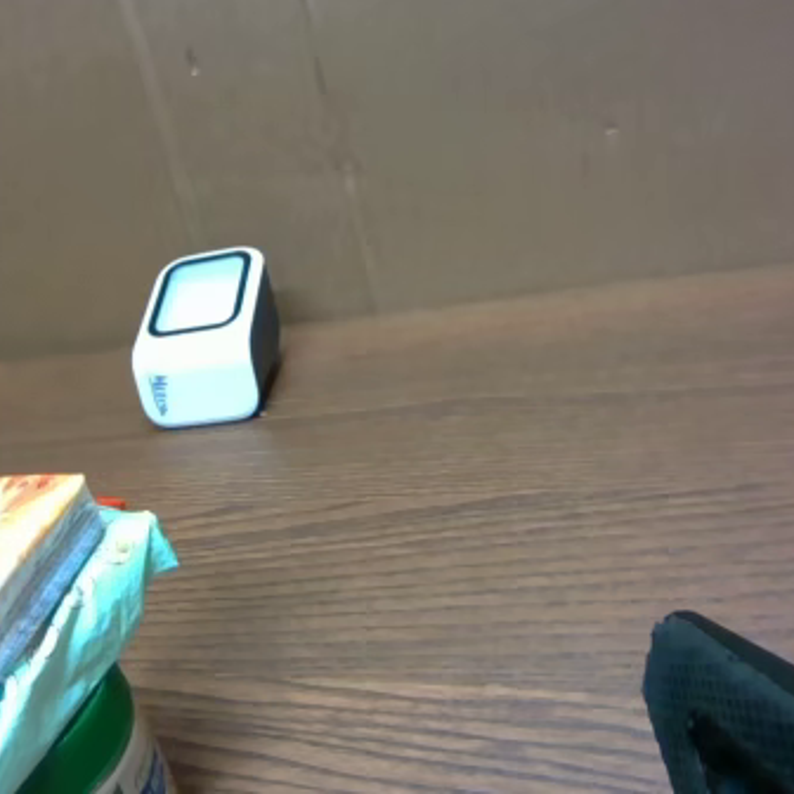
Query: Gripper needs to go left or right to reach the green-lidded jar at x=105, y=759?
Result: Left, judging by the image.
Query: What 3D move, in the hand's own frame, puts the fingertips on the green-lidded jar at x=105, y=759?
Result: It's 5.5 cm to the left, 13.5 cm down and 8.9 cm forward.
